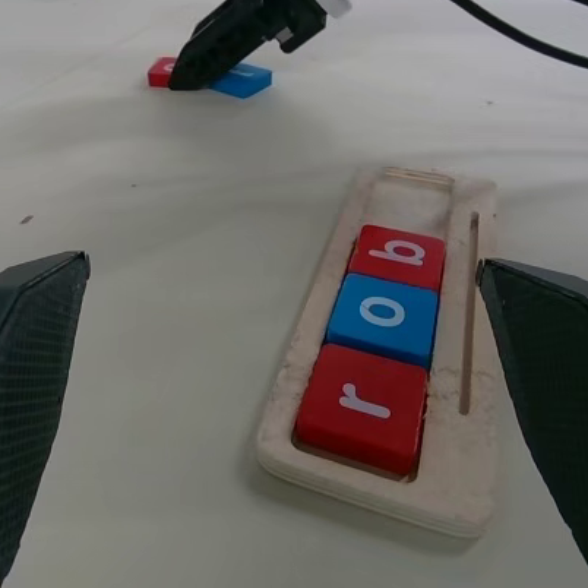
The red block @ x=363, y=405 has a width of 30mm.
When the blue block @ x=385, y=318 and the red block @ x=363, y=405 are compared by camera distance, the farther is the blue block.
The blue block @ x=385, y=318 is roughly 31mm across.
